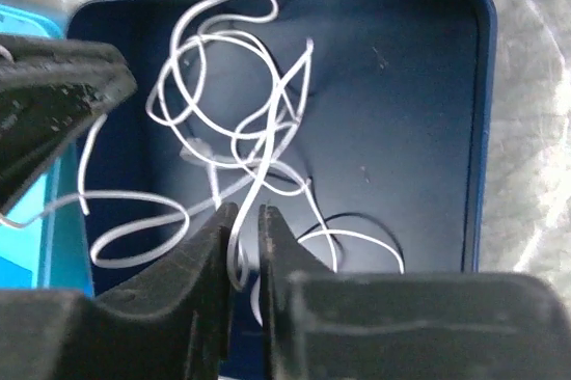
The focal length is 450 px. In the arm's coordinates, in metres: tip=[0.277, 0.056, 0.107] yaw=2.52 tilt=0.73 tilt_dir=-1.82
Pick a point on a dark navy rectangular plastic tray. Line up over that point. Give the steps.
Dark navy rectangular plastic tray: at (400, 27)
Where the gripper would land: (315, 157)
Error right in the picture: about 0.041 m
Error up in the picture: about 0.066 m
Picture right, in the arm's axes = (cos(yaw), sin(yaw)) = (cos(2.52), sin(2.52)) = (-0.813, 0.582)
Picture up, in the arm's axes = (-sin(yaw), cos(yaw)) = (-0.582, -0.813)
Move = error right * picture right + error up * picture up = 0.041 * (-0.813, 0.582) + 0.066 * (-0.582, -0.813) = (-0.072, -0.030) m
Target = tip + move = (0.277, 0.056) + (-0.072, -0.030) = (0.205, 0.026) m
Length of the move = sqrt((-0.072)^2 + (-0.030)^2) = 0.078 m
Lined up before the move (within 0.02 m)? 0.078 >= 0.02, so no
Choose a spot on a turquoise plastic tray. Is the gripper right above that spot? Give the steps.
Turquoise plastic tray: at (3, 255)
Where the gripper would land: (315, 157)
Error right in the picture: about -0.224 m
Error up in the picture: about -0.083 m
Picture right, in the arm's axes = (cos(yaw), sin(yaw)) = (cos(2.52), sin(2.52)) = (-0.813, 0.582)
Picture up, in the arm's axes = (-sin(yaw), cos(yaw)) = (-0.582, -0.813)
Move = error right * picture right + error up * picture up = -0.224 * (-0.813, 0.582) + (-0.083) * (-0.582, -0.813) = (0.230, -0.063) m
Target = tip + move = (0.277, 0.056) + (0.230, -0.063) = (0.507, -0.007) m
Length of the move = sqrt(0.230^2 + (-0.063)^2) = 0.238 m
Lined up (within 0.02 m)? 0.238 >= 0.02, so no
